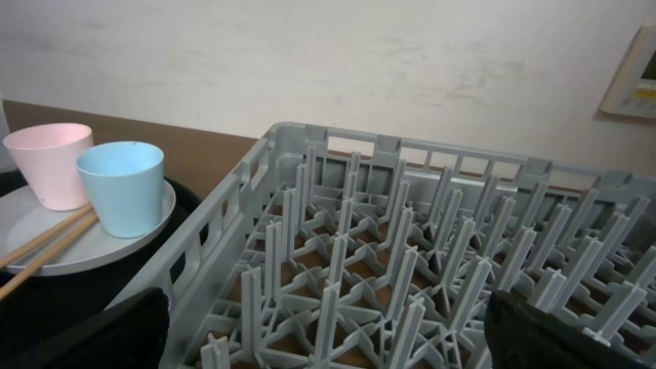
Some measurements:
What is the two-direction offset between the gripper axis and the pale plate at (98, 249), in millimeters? Aligning the claw with the pale plate at (98, 249) in the tool frame takes 233 millimeters to the left and 130 millimeters down.
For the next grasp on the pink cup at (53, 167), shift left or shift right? To grasp the pink cup at (53, 167), the jaws have to slide left.
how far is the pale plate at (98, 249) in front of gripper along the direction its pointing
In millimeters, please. Along the gripper's pointing direction, the pale plate at (98, 249) lies ahead of the fingertips by 205 millimeters.
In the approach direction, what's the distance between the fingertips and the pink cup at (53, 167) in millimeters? The pink cup at (53, 167) lies ahead of the gripper tips, along the gripper axis, by 251 millimeters.
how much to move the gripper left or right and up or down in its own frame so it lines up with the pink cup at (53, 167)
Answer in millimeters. The in-plane displacement from the gripper axis to the pink cup at (53, 167) amounts to 290 millimeters to the left and 59 millimeters down.
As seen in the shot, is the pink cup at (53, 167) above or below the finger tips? The pink cup at (53, 167) appears above the finger tips in the shot.
